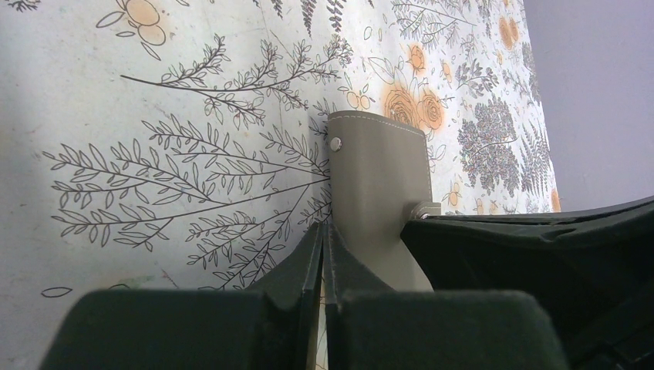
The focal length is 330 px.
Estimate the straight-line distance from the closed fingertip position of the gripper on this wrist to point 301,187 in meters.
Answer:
0.02

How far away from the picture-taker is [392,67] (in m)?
0.21

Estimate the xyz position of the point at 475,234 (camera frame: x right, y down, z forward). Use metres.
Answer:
(0.055, 0.017, 0.125)

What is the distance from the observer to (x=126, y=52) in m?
0.11

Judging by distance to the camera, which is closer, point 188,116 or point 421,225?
point 188,116

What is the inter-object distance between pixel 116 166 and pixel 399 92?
17.0 centimetres

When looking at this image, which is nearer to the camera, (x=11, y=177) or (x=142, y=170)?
(x=11, y=177)

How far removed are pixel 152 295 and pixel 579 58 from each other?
24.01 inches

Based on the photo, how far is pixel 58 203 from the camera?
0.296 ft

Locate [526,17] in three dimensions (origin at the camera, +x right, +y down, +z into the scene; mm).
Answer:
(293, -254, 486)

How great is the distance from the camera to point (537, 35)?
0.50 metres

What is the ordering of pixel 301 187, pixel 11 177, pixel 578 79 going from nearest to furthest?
pixel 11 177
pixel 301 187
pixel 578 79

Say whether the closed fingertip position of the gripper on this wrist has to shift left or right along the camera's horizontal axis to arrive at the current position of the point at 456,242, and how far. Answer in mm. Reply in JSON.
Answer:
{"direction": "right", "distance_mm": 54}

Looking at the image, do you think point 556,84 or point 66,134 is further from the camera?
point 556,84

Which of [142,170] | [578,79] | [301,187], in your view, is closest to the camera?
[142,170]

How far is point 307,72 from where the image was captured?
0.16 m

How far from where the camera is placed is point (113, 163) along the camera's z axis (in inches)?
3.96

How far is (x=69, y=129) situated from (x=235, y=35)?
0.237ft

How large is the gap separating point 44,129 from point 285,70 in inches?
3.66

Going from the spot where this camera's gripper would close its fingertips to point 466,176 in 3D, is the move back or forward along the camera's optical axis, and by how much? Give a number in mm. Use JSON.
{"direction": "forward", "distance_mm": 121}

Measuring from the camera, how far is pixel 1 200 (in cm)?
8.3

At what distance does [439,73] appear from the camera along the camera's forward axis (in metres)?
0.26

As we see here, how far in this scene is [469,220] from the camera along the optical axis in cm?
14.8

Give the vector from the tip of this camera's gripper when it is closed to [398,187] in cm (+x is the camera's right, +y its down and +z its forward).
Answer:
(3.8, -1.9, 2.1)

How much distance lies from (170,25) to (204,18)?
15 millimetres

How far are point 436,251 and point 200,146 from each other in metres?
0.11

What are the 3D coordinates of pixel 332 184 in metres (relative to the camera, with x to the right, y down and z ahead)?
(0.002, -0.002, 0.158)
